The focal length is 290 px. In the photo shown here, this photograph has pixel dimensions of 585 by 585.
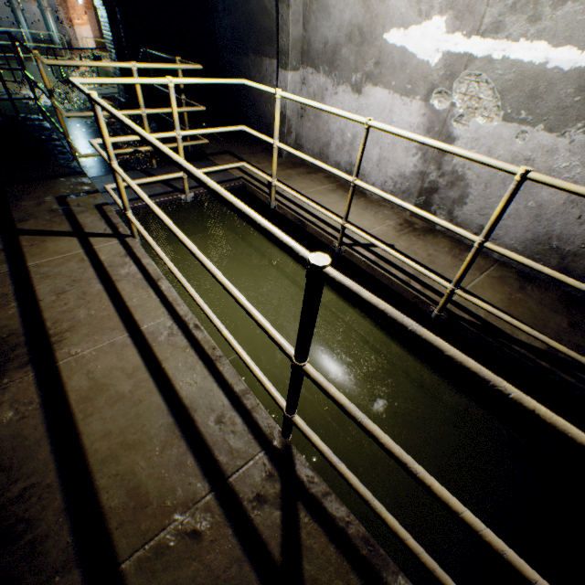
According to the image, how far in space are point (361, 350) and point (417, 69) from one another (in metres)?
3.24

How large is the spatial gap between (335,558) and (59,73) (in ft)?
74.9

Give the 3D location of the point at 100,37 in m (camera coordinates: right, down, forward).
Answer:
(-12.68, -16.78, 19.28)

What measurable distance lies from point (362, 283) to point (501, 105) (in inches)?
86.6

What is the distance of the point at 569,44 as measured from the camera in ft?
7.70

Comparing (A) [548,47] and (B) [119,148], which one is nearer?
(A) [548,47]

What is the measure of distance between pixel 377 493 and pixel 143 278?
2682mm

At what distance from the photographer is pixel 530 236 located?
3072 mm

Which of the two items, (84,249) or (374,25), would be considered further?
(374,25)

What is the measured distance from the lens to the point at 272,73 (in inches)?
195

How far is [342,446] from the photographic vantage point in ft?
8.66

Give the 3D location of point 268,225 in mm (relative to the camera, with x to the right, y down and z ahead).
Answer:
(-84, -234, 1017)

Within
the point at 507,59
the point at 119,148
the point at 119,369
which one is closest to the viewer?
the point at 119,369

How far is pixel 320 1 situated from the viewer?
3771 millimetres

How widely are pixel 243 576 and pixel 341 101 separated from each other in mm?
4974

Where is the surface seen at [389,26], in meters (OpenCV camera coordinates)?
(1.09, -2.99, 3.28)

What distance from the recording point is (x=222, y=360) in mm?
2033

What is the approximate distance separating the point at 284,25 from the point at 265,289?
3.71 meters

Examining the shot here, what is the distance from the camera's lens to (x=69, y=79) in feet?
8.37

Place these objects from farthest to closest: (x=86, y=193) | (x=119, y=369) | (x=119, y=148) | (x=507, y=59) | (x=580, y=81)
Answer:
(x=119, y=148) → (x=86, y=193) → (x=507, y=59) → (x=580, y=81) → (x=119, y=369)

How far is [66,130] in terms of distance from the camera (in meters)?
4.09

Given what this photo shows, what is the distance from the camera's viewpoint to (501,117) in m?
2.87

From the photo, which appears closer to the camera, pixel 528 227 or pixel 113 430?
pixel 113 430
